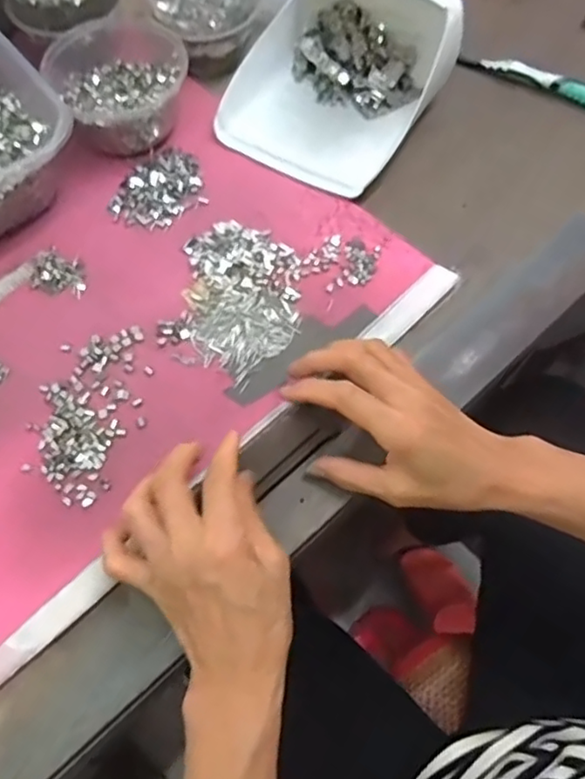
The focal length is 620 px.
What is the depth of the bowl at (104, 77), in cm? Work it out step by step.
Endpoints: (39, 71), (188, 71)
Actual span ≈ 12.6 cm
Span in the image = 188 - 39 = 149 px
Depth = focal length · actual span / span in the image = 620 · 12.6 / 149 = 52.4 cm
